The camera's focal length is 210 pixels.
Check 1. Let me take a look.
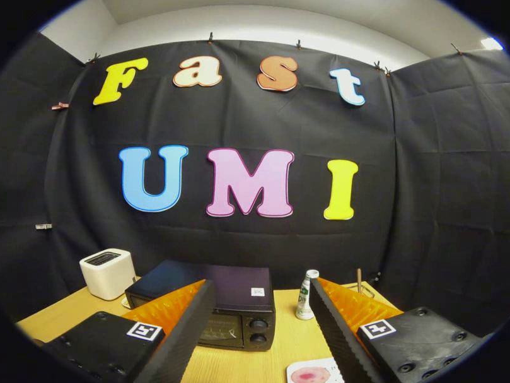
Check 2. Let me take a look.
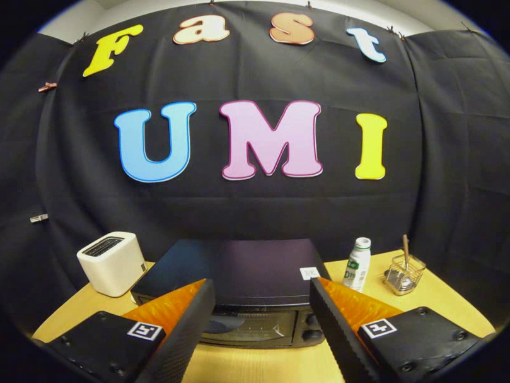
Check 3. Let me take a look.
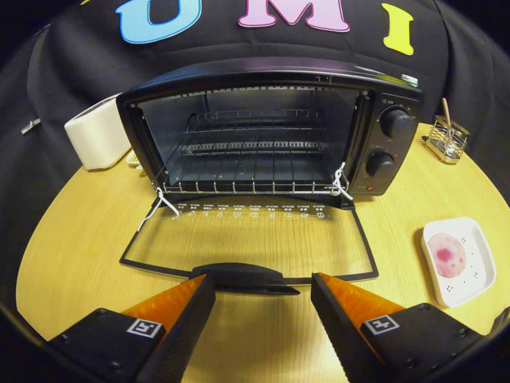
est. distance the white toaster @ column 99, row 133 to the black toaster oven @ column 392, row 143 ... 50 cm
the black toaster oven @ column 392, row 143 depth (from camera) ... 19 cm
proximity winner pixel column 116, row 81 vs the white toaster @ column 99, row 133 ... the white toaster @ column 99, row 133
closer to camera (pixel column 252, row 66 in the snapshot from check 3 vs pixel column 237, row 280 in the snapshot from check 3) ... pixel column 252, row 66 in the snapshot from check 3
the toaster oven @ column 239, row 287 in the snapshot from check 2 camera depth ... 27 cm
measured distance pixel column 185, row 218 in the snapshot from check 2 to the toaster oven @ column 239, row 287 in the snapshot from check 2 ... 49 cm
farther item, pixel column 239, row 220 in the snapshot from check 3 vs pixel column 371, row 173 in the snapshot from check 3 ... pixel column 239, row 220 in the snapshot from check 3
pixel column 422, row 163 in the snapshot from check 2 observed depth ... 79 cm
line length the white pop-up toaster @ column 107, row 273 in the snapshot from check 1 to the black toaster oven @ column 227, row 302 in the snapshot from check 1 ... 44 cm
